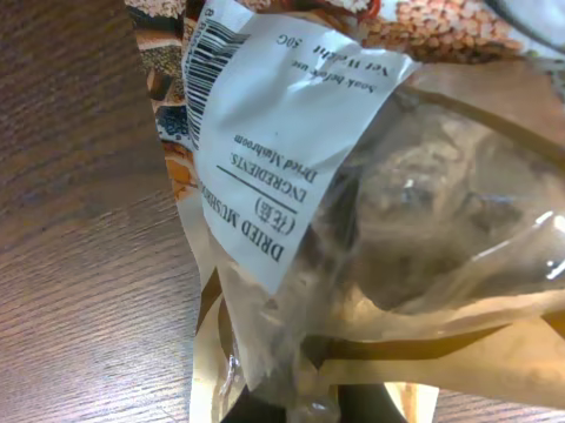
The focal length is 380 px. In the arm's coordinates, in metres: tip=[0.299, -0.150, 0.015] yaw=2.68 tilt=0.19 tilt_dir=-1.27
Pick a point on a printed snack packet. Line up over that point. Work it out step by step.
Printed snack packet: pixel (438, 209)
Going straight down, the gripper lands at: (332, 298)
Offset right in the image ≈ 0.025 m
Offset up in the image ≈ 0.038 m
Image right, in the arm's axes = (cos(yaw), sin(yaw)) = (cos(2.68), sin(2.68)) = (-0.895, 0.445)
Image up, in the arm's axes = (-sin(yaw), cos(yaw)) = (-0.445, -0.895)
Move = offset right × image right + offset up × image up = 0.025 × (-0.895, 0.445) + 0.038 × (-0.445, -0.895) = (-0.039, -0.023) m
Target = tip + move = (0.299, -0.150) + (-0.039, -0.023) = (0.260, -0.173) m
Distance to move = √((-0.039)² + (-0.023)²) = 0.045 m
Lined up already (within 0.02 m)? 0.045 ≥ 0.02, so no
